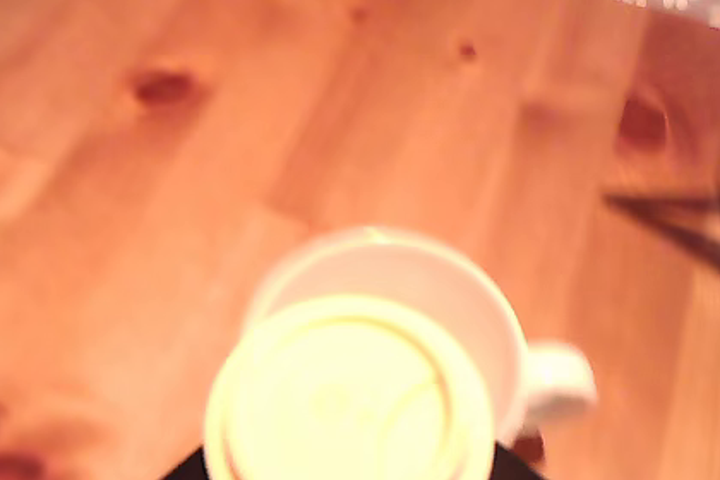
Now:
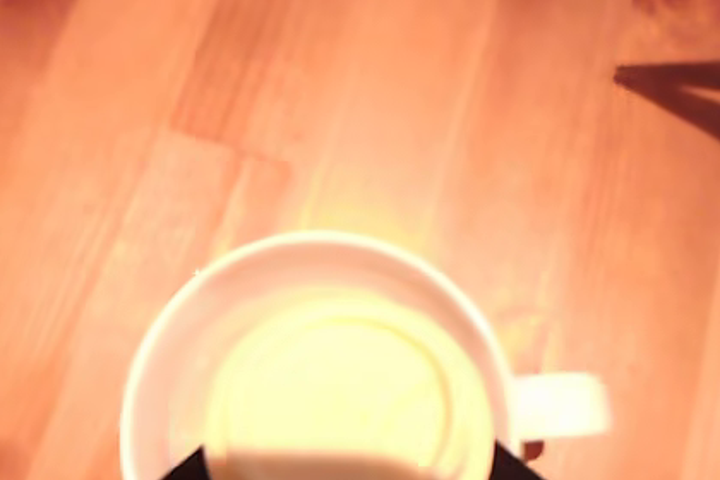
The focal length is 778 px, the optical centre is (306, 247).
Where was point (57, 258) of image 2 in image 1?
[166, 289]
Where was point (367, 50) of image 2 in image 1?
[413, 167]
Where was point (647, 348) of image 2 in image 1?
[629, 396]
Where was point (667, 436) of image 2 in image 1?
[647, 465]
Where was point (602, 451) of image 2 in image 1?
[594, 472]
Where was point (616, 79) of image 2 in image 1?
[601, 205]
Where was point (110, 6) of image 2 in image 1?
[224, 122]
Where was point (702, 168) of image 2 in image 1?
[668, 269]
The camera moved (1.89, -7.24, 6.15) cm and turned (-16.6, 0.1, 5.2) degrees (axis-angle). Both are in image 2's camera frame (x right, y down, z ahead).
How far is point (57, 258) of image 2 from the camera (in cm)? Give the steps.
Match in image 1: (166, 289)
Lens distortion: small
Corrected for the turn = (166, 289) rotated by (16.6, -0.1, -5.2) degrees = (155, 74)
Shift in y = 74 − 258 = -184 px
Pixels from centre = 74 − 247 = -173 px
Depth = (focal length × move down − pixels from centre × move ahead) / shift = (778 × (-7.24) − (-173) × 6.15) / (-184) = (-5632.72 − (-1063.95)) / (-184) = -4568.77 / (-184) = 24.8 cm
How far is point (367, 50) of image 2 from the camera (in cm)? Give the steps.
Match in image 1: (413, 167)
Lens distortion: small
Corrected for the turn = (413, 167) rotated by (16.6, -0.1, -5.2) degrees = (401, -85)
Shift in y = -85 − 50 = -135 px
Pixels from centre = -85 − 247 = -332 px
Depth = (focal length × move down − pixels from centre × move ahead) / shift = (778 × (-7.24) − (-332) × 6.15) / (-135) = (-5632.72 − (-2041.8)) / (-135) = -3590.92 / (-135) = 26.6 cm
